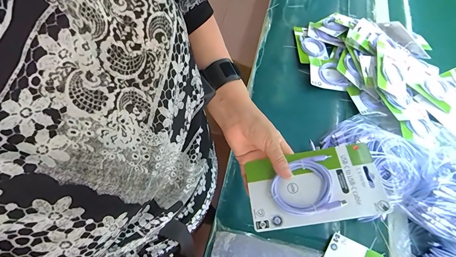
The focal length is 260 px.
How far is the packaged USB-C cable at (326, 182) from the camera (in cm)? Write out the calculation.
Opposite edges: (249, 197), (380, 176)
True size ~ 18.6 cm
Size in pixels = sqrt((380 - 249)**2 + (197 - 176)**2) = 133 px
Distance = focal length * true size / size in pixels = 260 * 18.6 / 133 = 36.4 cm
